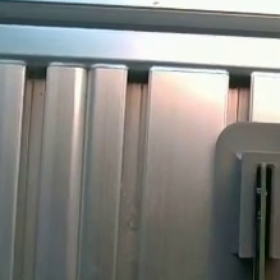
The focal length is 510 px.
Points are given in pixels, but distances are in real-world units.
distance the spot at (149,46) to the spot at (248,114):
4.8 centimeters
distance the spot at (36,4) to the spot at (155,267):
11.4 centimeters
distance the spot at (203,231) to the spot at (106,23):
9.2 centimeters
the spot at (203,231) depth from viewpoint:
18.9 centimeters
